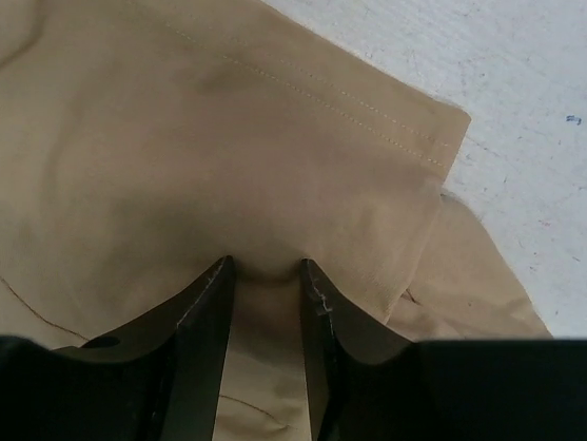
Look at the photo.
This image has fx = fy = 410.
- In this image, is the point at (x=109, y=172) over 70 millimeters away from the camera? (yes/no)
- yes
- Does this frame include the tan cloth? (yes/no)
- yes
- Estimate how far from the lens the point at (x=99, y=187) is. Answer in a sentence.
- The range from the camera to the point at (x=99, y=187) is 153 millimeters.
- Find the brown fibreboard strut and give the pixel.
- I can't see the brown fibreboard strut here.
